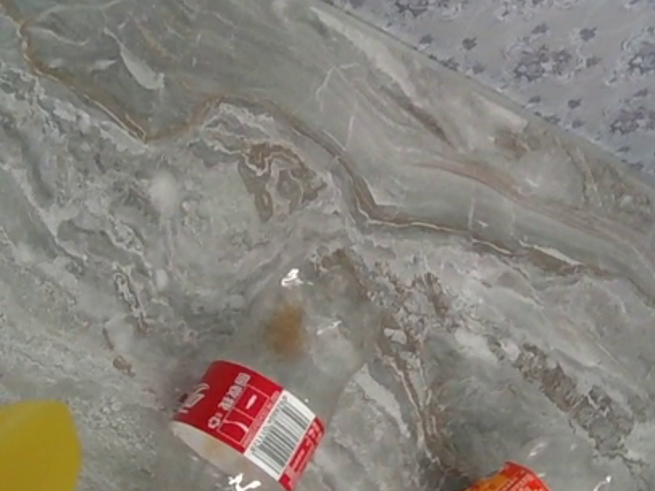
The approach depth from the fingertips to the red-labelled bottle at column 254, row 417 is about 13 cm.
Lining my fingers up with the red-labelled bottle at column 254, row 417 takes a sideways move of 6 cm to the left.
